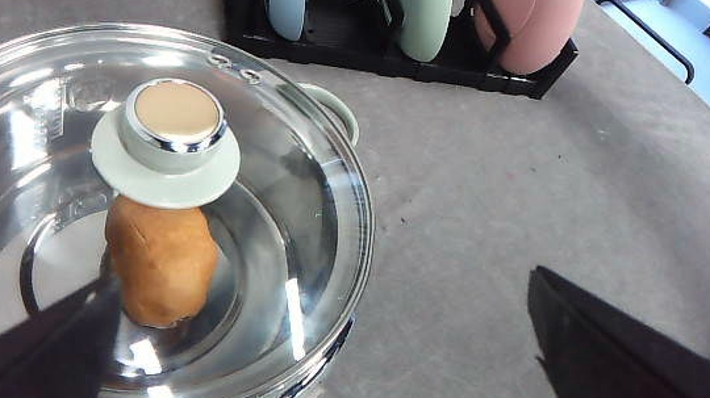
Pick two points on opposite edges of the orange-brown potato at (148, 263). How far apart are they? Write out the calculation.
Actual span: about 6.1 cm
Edges: (109, 257), (213, 273)
Span in the image = sqrt((213 - 109)^2 + (273 - 257)^2) = 105 px
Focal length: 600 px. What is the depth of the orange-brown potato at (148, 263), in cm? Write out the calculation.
Depth = focal length * actual span / span in the image = 600 * 6.1 / 105 = 34.9 cm
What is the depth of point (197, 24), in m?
0.64
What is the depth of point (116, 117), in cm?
29.7
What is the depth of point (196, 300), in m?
0.34
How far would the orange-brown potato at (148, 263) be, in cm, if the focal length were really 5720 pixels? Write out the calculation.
Depth = focal length * actual span / span in the image = 5720 * 6.1 / 105 = 332.3 cm
